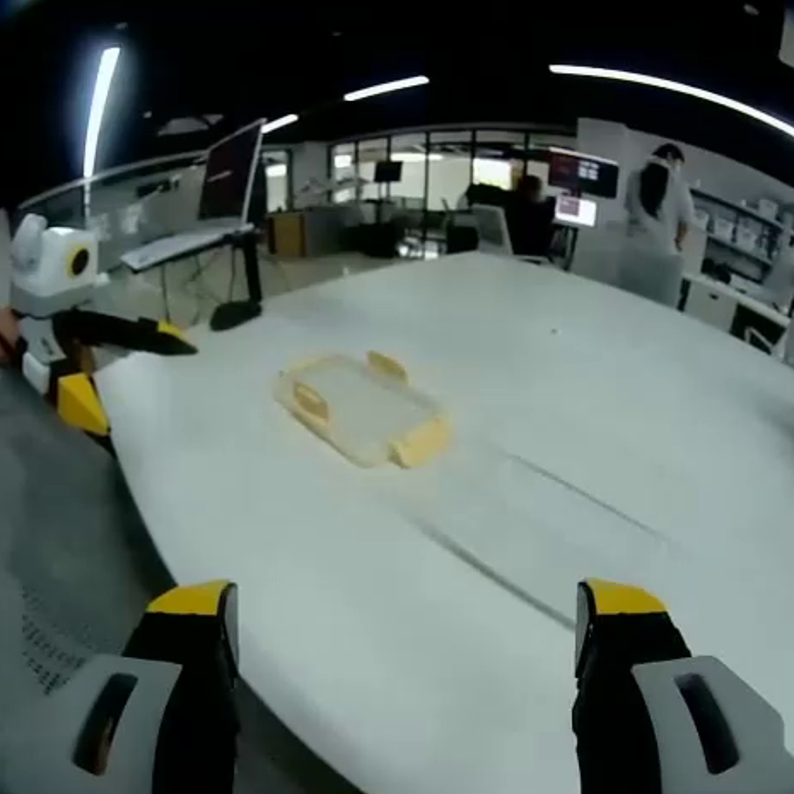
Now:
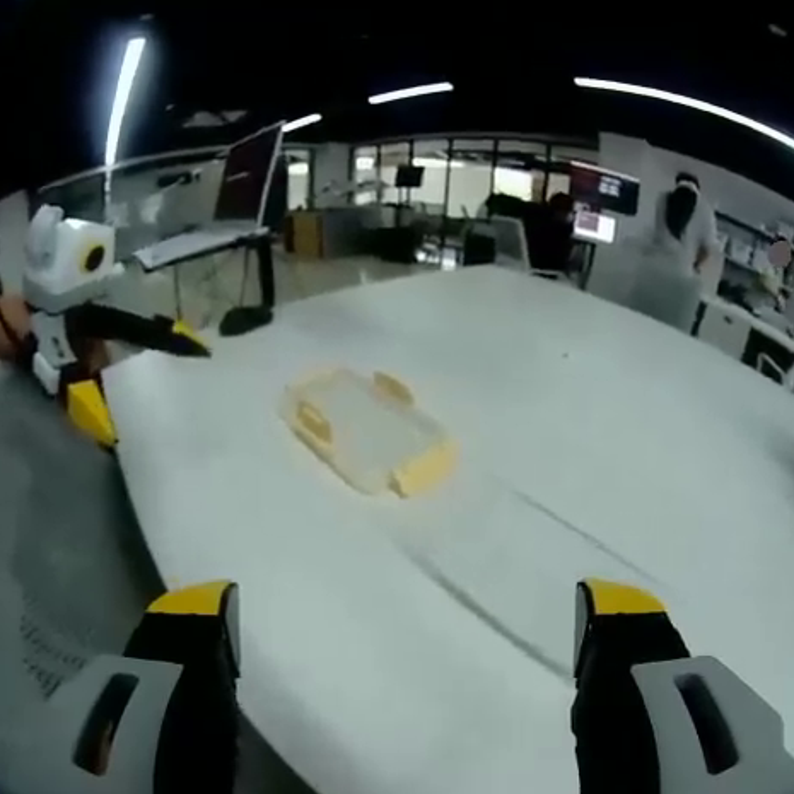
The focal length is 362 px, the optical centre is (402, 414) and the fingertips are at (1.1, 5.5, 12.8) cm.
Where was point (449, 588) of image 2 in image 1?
[458, 552]
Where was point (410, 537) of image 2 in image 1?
[413, 505]
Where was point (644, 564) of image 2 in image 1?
[650, 521]
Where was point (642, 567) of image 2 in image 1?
[649, 525]
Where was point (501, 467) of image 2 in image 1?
[499, 436]
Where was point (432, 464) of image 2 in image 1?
[431, 436]
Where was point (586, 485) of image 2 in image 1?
[585, 450]
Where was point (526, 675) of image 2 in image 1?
[539, 633]
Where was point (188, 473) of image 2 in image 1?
[184, 462]
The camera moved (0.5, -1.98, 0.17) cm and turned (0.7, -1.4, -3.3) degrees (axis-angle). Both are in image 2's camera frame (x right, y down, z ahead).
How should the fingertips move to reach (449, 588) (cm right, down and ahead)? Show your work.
Same point in image 1: (458, 552)
Lens distortion: too large to triangulate
Estimated depth ≈ 21.9 cm
Right of the camera ≈ 3.1 cm
Down from the camera ≈ 11.5 cm
From the fingertips = (right, down, depth) − fingertips = (3.1, 11.5, 21.9) − (1.1, 5.5, 12.8) = (2.0, 6.0, 9.1) cm
If I closed now, would that point be between the fingertips? no
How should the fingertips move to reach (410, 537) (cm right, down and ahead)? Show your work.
Same point in image 1: (413, 505)
Lens distortion: too large to triangulate
Estimated depth ≈ 25.4 cm
Right of the camera ≈ 0.6 cm
Down from the camera ≈ 9.0 cm
From the fingertips = (right, down, depth) − fingertips = (0.6, 9.0, 25.4) − (1.1, 5.5, 12.8) = (-0.5, 3.5, 12.6) cm
If I closed now, would that point be between the fingertips? no
